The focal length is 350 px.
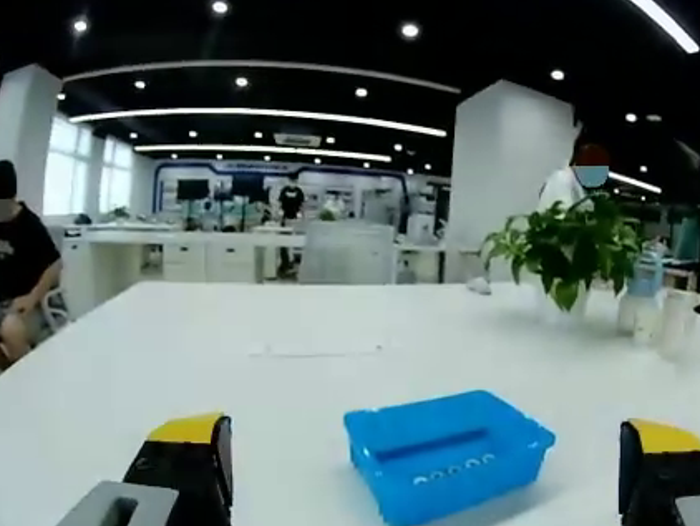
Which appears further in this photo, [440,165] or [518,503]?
[440,165]

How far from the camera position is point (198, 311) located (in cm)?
79.3

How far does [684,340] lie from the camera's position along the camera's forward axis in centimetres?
43.4

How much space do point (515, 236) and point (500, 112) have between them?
8.985ft

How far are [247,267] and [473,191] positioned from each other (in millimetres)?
2311

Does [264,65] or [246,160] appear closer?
[264,65]

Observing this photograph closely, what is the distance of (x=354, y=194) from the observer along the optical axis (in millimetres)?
5019

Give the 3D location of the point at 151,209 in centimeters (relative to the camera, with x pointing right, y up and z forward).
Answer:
(-348.0, 85.5, 532.4)

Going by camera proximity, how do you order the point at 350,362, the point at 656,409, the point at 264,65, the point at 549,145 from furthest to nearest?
the point at 264,65 → the point at 549,145 → the point at 350,362 → the point at 656,409

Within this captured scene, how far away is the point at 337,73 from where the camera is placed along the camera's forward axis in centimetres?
363.6

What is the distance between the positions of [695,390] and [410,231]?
3.370 m

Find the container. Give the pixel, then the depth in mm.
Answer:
(447,452), 315 mm

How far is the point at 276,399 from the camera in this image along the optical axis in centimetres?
43.2

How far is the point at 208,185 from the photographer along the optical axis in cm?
472.9

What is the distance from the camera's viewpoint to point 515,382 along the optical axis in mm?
471

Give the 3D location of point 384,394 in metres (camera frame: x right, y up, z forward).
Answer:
(0.041, -0.180, 0.459)

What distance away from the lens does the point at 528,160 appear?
2.920m

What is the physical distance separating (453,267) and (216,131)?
13.626 ft
